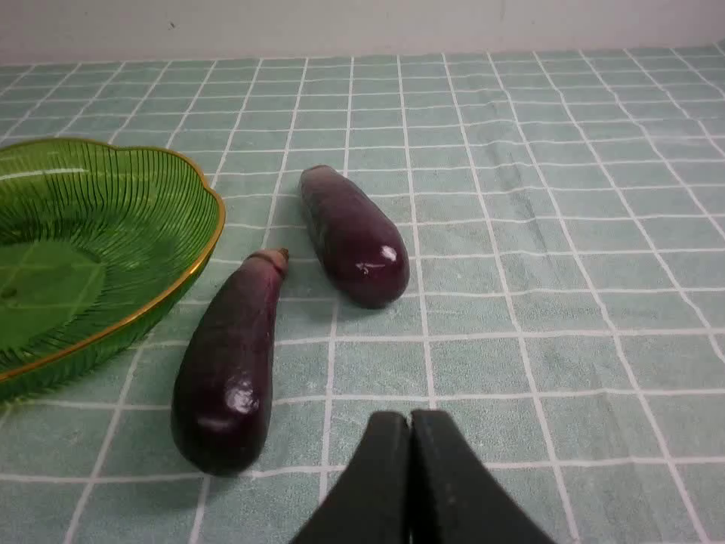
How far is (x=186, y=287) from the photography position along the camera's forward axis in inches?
13.90

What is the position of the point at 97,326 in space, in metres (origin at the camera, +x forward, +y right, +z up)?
(0.370, -0.141, -0.029)

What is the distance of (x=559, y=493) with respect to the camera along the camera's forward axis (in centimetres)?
27.1

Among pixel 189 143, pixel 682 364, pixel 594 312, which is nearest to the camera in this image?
pixel 682 364

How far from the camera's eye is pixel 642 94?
61.7cm

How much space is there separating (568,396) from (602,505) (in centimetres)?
5.9

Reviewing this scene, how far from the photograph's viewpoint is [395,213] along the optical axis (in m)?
0.460

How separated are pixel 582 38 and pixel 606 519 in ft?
1.932

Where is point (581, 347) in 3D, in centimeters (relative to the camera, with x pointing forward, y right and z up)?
(34.1, 11.0, -3.8)

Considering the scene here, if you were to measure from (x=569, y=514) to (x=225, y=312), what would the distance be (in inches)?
6.76

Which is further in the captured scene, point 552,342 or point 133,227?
point 133,227

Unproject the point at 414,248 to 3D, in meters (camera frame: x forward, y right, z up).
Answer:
(0.423, 0.033, 0.015)

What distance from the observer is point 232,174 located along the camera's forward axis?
51.8 centimetres

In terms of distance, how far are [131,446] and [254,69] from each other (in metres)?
0.500

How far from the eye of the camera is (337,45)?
737mm

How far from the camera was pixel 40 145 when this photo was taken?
468mm

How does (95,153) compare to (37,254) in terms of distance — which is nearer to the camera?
(37,254)

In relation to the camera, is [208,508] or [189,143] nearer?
[208,508]

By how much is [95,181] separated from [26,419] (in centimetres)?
20.3

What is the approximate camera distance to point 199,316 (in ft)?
1.225

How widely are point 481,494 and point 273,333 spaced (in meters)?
0.249

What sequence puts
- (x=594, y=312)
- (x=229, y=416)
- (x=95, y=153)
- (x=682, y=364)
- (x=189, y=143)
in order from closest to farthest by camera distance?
(x=229, y=416)
(x=682, y=364)
(x=594, y=312)
(x=95, y=153)
(x=189, y=143)

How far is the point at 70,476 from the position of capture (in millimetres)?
289
